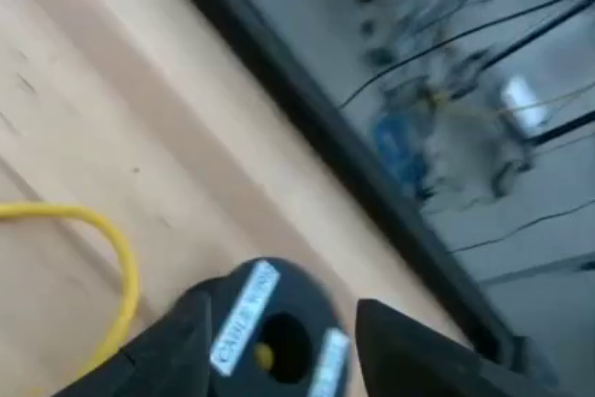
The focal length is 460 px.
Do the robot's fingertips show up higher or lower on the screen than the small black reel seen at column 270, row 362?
Higher
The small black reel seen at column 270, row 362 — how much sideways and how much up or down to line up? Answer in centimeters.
0.1 cm left / 4.7 cm down
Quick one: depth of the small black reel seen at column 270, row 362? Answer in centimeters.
About 16.9 cm
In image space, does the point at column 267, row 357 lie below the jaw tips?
Yes
